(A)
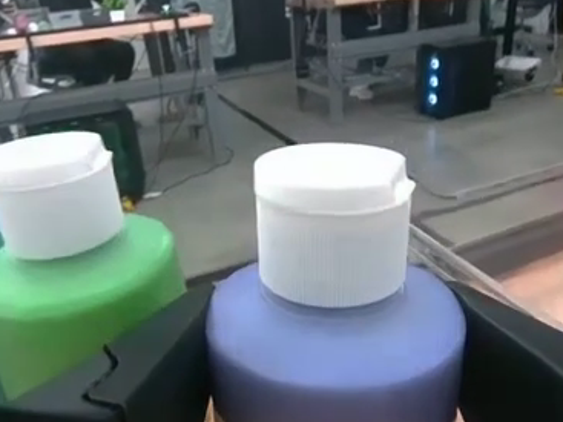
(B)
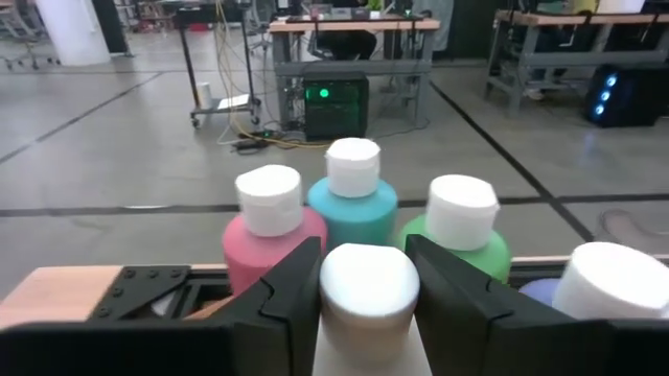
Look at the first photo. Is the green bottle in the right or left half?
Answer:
left
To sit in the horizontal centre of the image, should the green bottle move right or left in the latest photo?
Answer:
left
